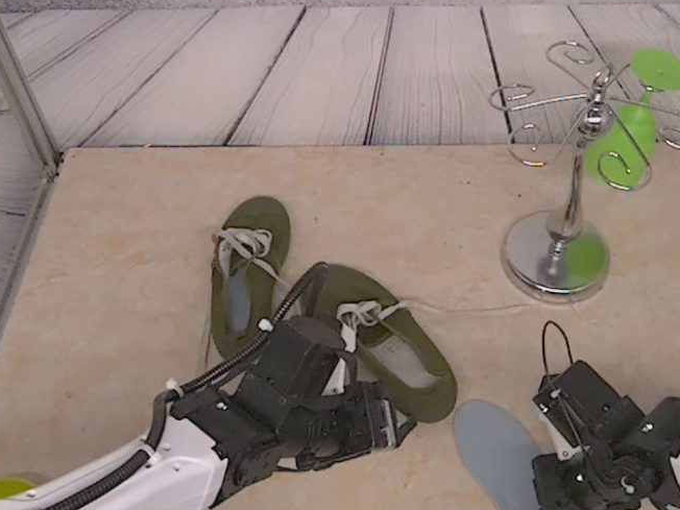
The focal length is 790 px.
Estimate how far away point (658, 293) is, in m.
1.07
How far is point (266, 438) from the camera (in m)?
0.64
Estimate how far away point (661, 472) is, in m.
0.62
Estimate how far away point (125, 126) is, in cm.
124.8
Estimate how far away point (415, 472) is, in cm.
90.7
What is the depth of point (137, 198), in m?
1.19
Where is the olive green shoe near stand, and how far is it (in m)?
(379, 329), 0.953 m
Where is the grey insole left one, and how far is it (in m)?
(499, 452), 0.922 m
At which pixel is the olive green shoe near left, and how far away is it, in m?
(247, 251), 1.024 m
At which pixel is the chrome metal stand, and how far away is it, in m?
(563, 252), 1.078 m
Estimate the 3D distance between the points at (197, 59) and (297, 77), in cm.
14.6
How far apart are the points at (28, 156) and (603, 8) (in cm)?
89.3
